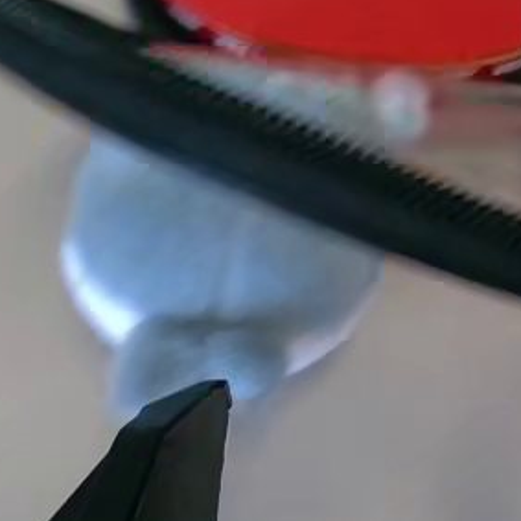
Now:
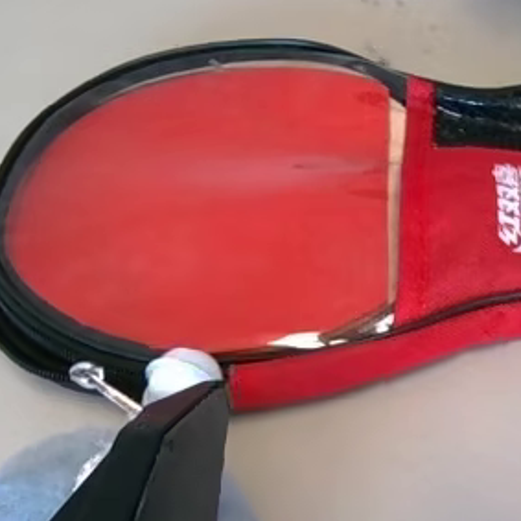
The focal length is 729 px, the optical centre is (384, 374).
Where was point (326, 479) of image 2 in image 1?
hidden
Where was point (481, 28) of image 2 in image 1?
out of view
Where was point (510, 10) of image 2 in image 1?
out of view
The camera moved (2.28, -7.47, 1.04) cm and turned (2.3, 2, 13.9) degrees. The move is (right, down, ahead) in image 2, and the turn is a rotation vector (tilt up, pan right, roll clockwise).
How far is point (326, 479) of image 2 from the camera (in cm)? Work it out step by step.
Same point in image 1: hidden, so can't triangulate
Depth by eye ≈ 22.5 cm
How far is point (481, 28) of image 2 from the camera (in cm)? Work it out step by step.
Same point in image 1: out of view, so can't triangulate
Depth by eye ≈ 34.6 cm
